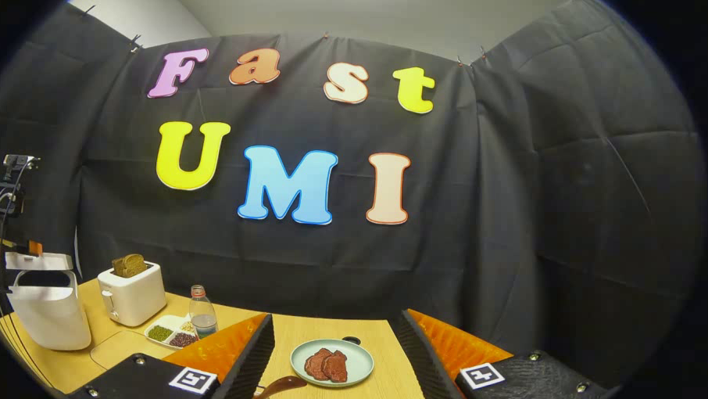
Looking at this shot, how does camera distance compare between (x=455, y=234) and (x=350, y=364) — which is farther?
(x=455, y=234)

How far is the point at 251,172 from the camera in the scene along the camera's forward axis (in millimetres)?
873

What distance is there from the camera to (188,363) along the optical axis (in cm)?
6.4

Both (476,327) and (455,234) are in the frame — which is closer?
(476,327)

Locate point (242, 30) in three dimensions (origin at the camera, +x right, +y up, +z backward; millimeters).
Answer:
(-534, 986, -899)

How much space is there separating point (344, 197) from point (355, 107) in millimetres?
419

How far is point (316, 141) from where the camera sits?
3.029ft

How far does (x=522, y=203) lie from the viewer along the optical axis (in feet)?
2.52

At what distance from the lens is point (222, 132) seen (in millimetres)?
867

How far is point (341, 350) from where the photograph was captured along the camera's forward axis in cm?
52.3

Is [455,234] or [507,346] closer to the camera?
[507,346]

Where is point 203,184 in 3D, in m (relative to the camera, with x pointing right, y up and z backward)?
(-0.574, 0.072, -0.843)

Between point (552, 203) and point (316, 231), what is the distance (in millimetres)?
838

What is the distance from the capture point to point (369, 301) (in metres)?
0.87

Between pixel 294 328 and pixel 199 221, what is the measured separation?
1.885ft

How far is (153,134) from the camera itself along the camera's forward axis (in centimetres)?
78.8

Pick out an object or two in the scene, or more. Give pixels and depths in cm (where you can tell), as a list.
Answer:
- rice cooker (51, 315)
- round pale-green plate (354, 372): 43.7 cm
- wooden spoon (277, 388): 22.9 cm

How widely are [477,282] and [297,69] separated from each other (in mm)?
1203
